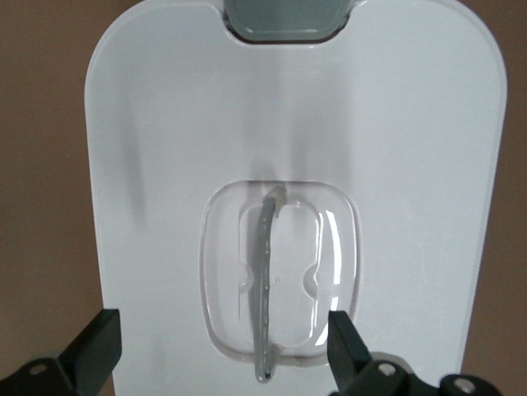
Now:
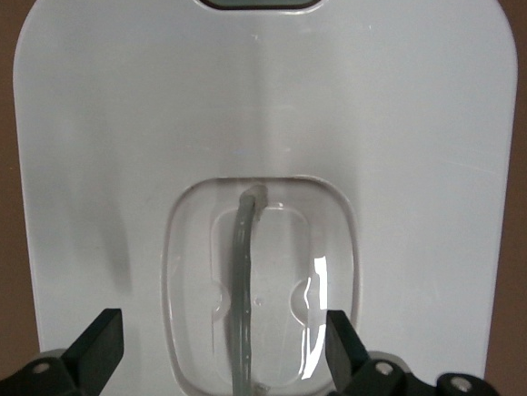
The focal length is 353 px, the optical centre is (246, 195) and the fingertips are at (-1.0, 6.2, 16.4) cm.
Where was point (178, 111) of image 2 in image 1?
[215, 127]
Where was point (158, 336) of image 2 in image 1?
[196, 302]
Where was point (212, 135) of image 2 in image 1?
[242, 146]
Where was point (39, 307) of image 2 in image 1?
[104, 274]
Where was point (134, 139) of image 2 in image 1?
[180, 149]
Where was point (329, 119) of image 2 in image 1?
[339, 135]
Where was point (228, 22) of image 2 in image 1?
[257, 54]
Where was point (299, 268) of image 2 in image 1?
[310, 254]
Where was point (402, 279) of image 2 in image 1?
[397, 267]
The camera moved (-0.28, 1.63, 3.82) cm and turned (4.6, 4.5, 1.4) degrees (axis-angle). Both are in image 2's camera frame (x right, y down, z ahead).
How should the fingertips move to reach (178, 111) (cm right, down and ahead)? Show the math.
In image 1: (215, 127)
Lens distortion: small
With the camera's turn undone = (215, 127) rotated by (-4.6, -4.5, -1.4) degrees = (186, 157)
Disparity in y = 157 - 111 = 46 px
Pixels from centre = 157 - 195 = -38 px
Depth = (focal length · move down - pixels from centre · move ahead) / disparity = (353 · 1.63 - (-38) · 3.82) / 46 = (575.39 - (-145.16)) / 46 = 720.55 / 46 = 15.7 cm
Right of the camera = (x - centre x) · depth / focal length = (178 - 246) · 15.7 / 353 = -3.0 cm
Down from the camera = (y - centre y) · depth / focal length = (111 - 195) · 15.7 / 353 = -3.7 cm
From the fingertips = (right, down, depth) - fingertips = (-3.0, -3.7, 15.7) - (-1.0, 6.2, 16.4) = (-2.0, -9.9, -0.7) cm
Between the fingers? no
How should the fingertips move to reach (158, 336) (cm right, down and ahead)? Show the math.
In image 1: (196, 302)
Lens distortion: small
With the camera's turn undone = (196, 302) rotated by (-4.6, -4.5, -1.4) degrees = (169, 337)
Disparity in x = 169 - 158 = 11 px
Pixels from centre = 169 - 246 = -77 px
Depth = (focal length · move right - pixels from centre · move ahead) / disparity = (353 · (-0.28) - (-77) · 3.82) / 11 = (-98.84 - (-294.14)) / 11 = 195.3 / 11 = 17.8 cm
Right of the camera = (x - centre x) · depth / focal length = (158 - 246) · 17.8 / 353 = -4.4 cm
Down from the camera = (y - centre y) · depth / focal length = (336 - 195) · 17.8 / 353 = 7.1 cm
From the fingertips = (right, down, depth) - fingertips = (-4.4, 7.1, 17.8) - (-1.0, 6.2, 16.4) = (-3.4, 0.9, 1.4) cm
Between the fingers? maybe
